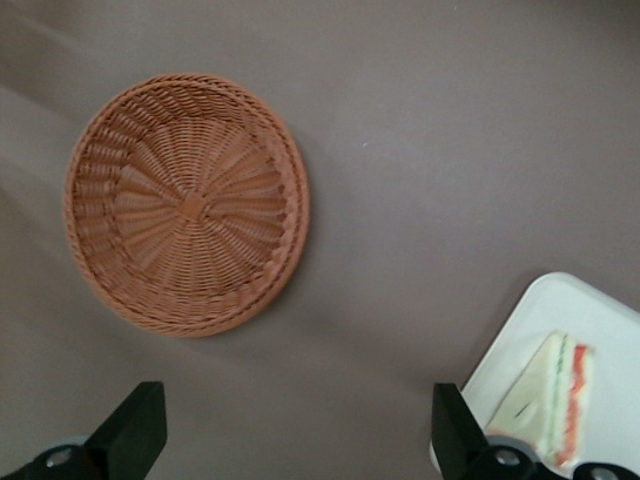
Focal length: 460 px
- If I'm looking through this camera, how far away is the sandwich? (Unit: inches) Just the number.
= 19.5
